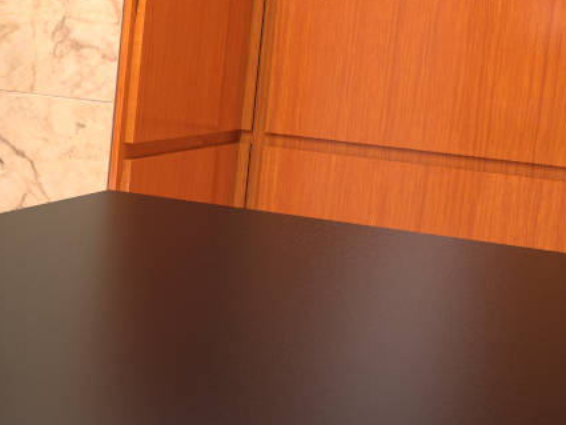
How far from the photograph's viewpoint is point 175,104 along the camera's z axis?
360cm

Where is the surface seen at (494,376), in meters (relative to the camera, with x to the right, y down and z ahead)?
(0.16, 0.13, 0.94)

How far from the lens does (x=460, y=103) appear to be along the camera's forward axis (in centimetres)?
413

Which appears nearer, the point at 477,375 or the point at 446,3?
the point at 477,375

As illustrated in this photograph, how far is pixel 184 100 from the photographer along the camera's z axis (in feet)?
12.1

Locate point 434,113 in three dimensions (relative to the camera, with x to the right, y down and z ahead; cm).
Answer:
(53, -35, 416)

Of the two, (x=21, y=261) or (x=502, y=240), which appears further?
(x=502, y=240)

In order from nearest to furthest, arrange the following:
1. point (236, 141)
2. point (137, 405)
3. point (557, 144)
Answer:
point (137, 405) → point (557, 144) → point (236, 141)

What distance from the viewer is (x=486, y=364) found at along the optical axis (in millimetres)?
977

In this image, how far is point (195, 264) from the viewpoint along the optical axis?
127cm

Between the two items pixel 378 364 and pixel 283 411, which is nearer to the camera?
pixel 283 411

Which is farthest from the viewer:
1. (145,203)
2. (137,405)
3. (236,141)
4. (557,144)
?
(236,141)

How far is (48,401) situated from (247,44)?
3.59 meters

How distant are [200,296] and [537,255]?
25.2 inches

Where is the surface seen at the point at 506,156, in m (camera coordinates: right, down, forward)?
(0.76, -0.19, 4.11)

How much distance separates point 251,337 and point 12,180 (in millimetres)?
2513

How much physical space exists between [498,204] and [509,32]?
1.93 ft

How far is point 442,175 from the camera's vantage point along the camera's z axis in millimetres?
4172

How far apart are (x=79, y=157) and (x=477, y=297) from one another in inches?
86.8

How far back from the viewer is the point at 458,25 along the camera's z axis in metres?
4.10

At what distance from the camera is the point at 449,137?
13.6 feet

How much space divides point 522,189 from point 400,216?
16.9 inches

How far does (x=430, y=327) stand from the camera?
109cm
